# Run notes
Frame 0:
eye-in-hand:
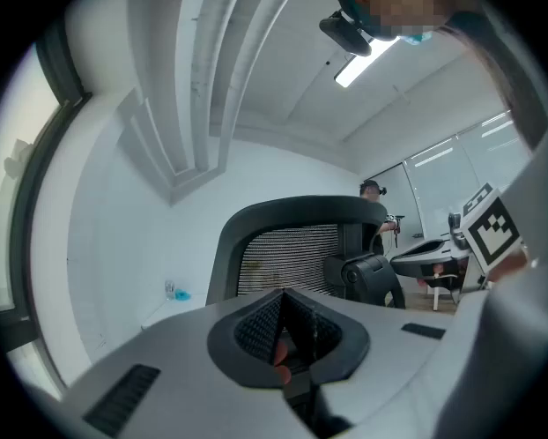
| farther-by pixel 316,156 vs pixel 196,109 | 144 centimeters |
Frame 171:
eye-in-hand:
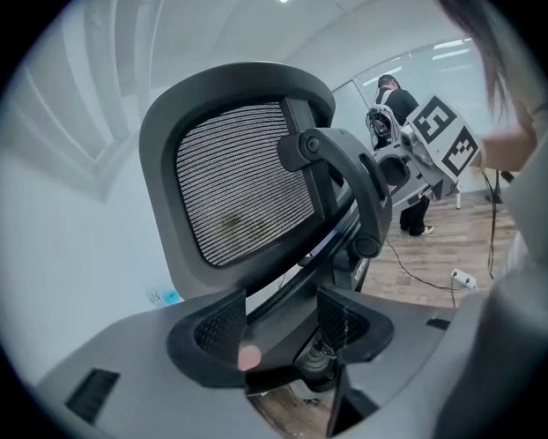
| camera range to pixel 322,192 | 12 centimeters |
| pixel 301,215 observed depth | 12 centimeters |
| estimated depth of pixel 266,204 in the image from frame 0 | 11 centimeters |
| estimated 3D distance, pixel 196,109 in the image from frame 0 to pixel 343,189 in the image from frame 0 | 222 centimeters |
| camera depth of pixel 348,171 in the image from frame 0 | 231 centimeters |
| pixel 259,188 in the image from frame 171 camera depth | 11 centimeters |
